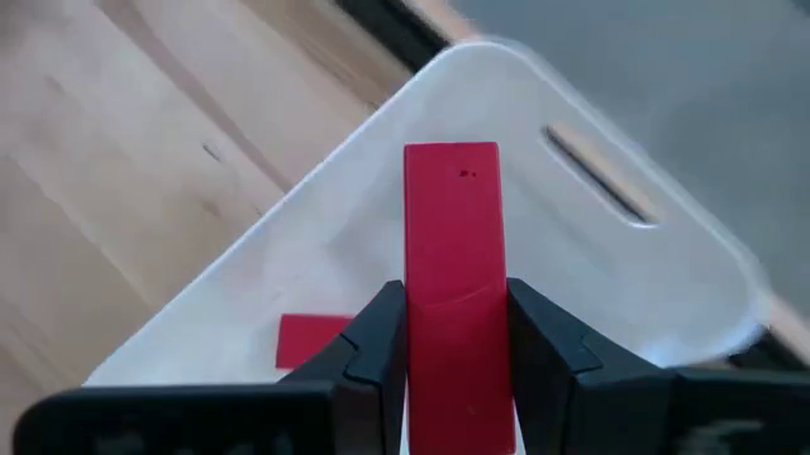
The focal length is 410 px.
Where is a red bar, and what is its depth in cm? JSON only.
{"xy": [454, 215], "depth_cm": 9.5}
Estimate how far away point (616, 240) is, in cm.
21.0
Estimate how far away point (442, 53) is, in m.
0.22
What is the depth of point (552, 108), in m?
0.22
